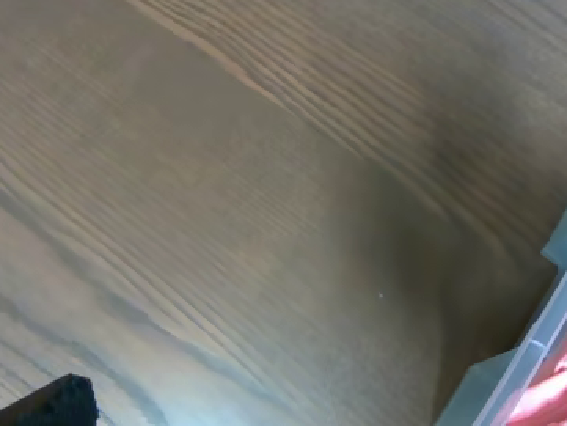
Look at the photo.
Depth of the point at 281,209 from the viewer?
The point at 281,209 sits 0.39 m from the camera.
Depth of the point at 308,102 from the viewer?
The point at 308,102 sits 0.42 m from the camera.
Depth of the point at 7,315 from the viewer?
The point at 7,315 sits 0.37 m from the camera.
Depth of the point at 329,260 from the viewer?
The point at 329,260 sits 0.38 m from the camera.
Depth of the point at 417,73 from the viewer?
The point at 417,73 sits 0.42 m from the camera.
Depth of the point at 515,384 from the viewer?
The point at 515,384 sits 0.22 m from the camera.
